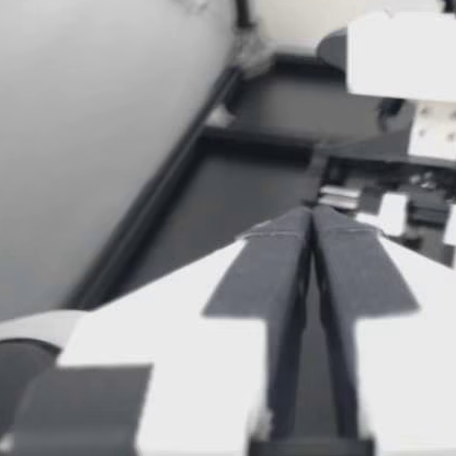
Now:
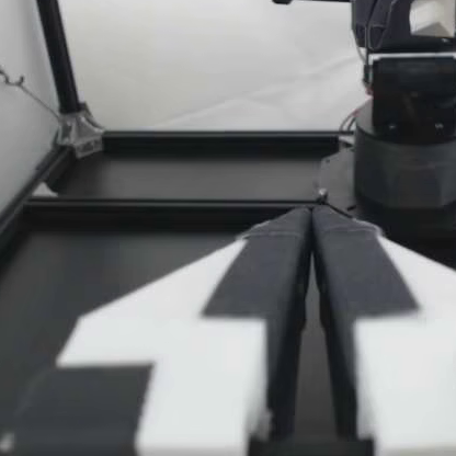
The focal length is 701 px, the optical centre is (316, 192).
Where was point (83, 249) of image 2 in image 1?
[252, 186]
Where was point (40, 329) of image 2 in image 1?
hidden
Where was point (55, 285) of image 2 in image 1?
[227, 223]
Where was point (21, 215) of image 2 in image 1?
[196, 142]
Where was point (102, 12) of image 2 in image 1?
out of view
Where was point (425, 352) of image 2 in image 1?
on the gripper
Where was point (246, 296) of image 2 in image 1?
on the gripper
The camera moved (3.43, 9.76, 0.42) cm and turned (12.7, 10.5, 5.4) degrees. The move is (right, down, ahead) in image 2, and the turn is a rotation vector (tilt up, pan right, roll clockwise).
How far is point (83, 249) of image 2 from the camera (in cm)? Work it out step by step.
In image 1: (252, 186)
Lens distortion: small
With the camera's turn undone = (252, 186) rotated by (-12.7, -10.5, -5.4) degrees = (122, 359)
Shift in y = 359 − 249 = 110 px
Pixels from centre = 359 − 192 = 167 px
Depth = (focal length × move down − pixels from centre × move ahead) ÷ shift = (701 × 9.76 − 167 × 0.42) ÷ 110 = (6841.76 − 70.14) ÷ 110 = 6771.62 ÷ 110 = 61.6 cm
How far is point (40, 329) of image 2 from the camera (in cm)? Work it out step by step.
In image 1: hidden, so can't triangulate
Depth ≈ 52.9 cm
